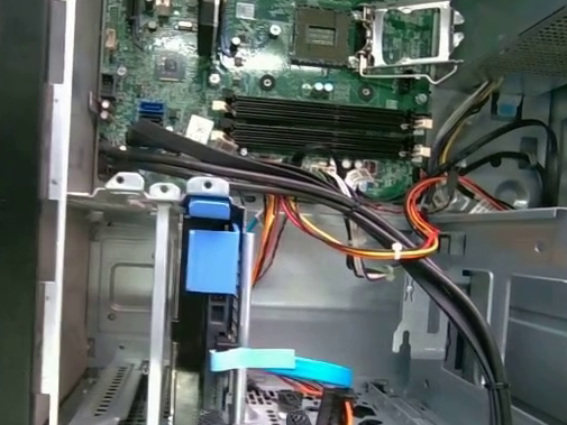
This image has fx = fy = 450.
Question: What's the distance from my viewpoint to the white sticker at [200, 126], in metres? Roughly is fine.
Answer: 0.26 metres.

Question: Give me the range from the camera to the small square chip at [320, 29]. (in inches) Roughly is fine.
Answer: 13 inches.

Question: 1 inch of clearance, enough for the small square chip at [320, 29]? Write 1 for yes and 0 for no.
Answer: 0

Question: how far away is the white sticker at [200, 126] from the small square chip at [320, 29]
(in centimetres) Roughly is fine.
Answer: 14 centimetres.

